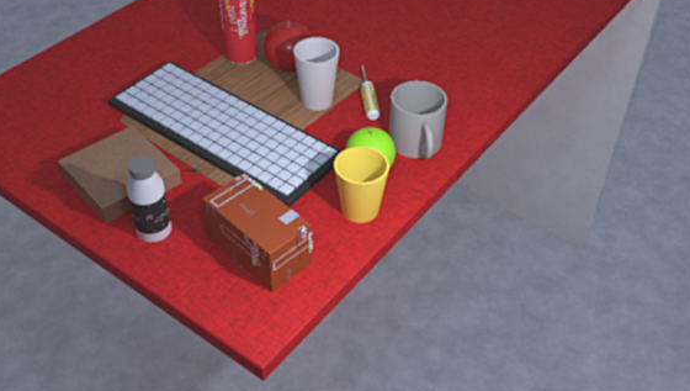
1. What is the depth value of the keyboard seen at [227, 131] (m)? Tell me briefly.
Roughly 1.24m.
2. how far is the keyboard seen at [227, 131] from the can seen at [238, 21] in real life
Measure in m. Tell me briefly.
Just about 0.19m.
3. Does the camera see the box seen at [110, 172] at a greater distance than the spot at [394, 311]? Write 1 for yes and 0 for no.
0
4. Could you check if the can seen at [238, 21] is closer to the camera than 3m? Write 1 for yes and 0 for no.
1
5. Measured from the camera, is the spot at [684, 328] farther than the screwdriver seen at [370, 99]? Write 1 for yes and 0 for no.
1
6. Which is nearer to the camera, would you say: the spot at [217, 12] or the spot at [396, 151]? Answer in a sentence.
That's the spot at [396, 151].
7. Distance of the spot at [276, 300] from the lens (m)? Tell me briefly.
1.05m, roughly.
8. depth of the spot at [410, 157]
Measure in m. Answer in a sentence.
It's 1.23m away.
